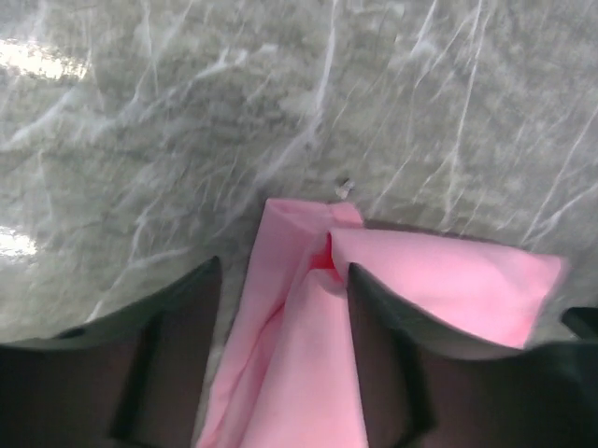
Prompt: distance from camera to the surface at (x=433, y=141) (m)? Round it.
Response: That's 0.24 m.

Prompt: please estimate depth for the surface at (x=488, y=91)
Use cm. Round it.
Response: Roughly 24 cm.

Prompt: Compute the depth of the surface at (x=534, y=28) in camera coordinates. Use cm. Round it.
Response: About 25 cm from the camera.

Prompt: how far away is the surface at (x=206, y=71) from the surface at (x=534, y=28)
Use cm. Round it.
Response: About 23 cm apart.

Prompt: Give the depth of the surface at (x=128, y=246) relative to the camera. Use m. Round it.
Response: It's about 0.17 m away.

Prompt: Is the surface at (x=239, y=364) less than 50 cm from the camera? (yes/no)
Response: yes

